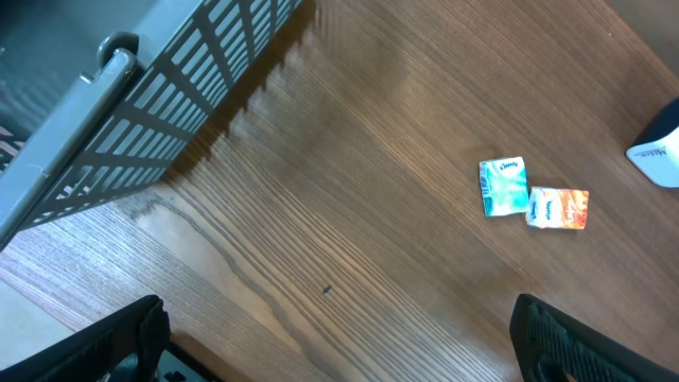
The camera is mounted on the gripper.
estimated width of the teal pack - 5.5 cm
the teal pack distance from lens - 43.8 cm
